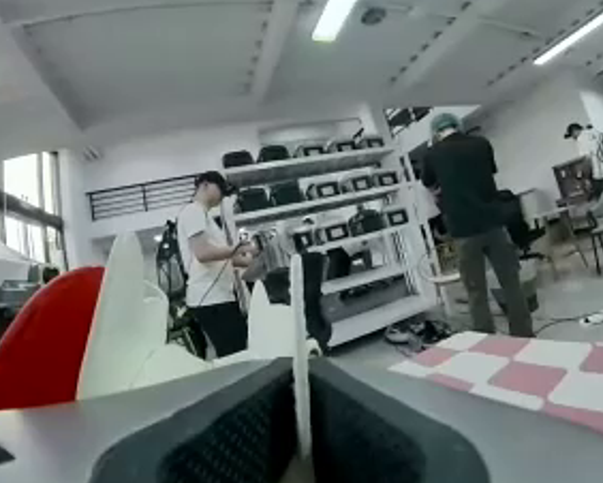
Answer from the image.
What's the camera's distance to point [537, 92], in m? No need to be exact. Number only.
4.5

camera to point [169, 212] distance pls
Use m. No need to be exact. Number only.
7.1

Tell me how far into the scene point [418, 289] sits, measured from the camera. Use m. No need to be exact. Number only.
3.8

What distance is point [150, 174] from the camera at, in m? No need to be exact. Number only.
7.0

Who is nearer to the camera, point [22, 238] or point [317, 84]?
point [317, 84]

What depth does the camera see point [430, 169] at, in m? No need to be exact. Number only.
1.9

